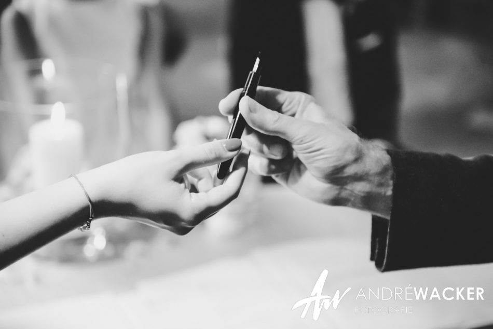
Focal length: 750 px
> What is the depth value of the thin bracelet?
67.8cm
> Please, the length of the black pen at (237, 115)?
12.8cm
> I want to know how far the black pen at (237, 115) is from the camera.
72.5cm
